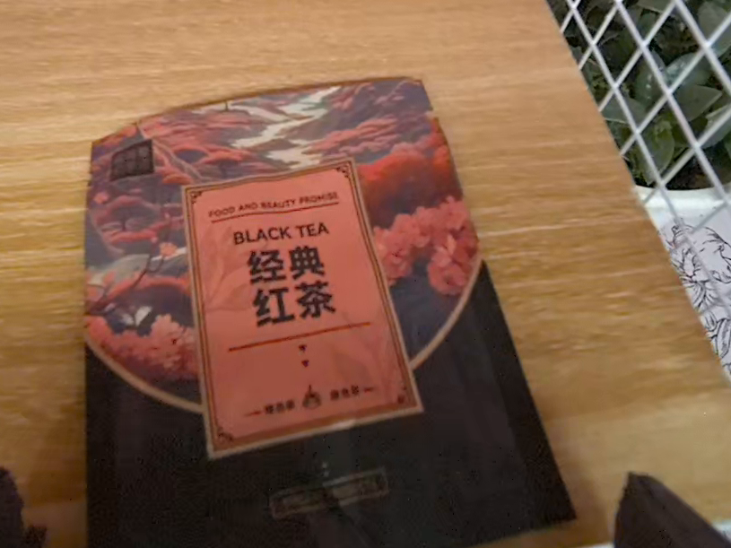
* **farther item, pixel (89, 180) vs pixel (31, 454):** Pixel (89, 180)
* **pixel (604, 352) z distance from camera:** 12.2cm
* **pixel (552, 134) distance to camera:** 14.3cm
